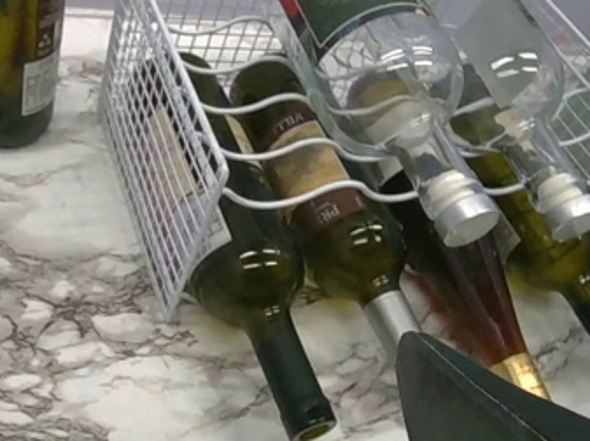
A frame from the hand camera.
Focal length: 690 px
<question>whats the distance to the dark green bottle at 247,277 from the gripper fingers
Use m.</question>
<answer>Roughly 0.266 m.</answer>
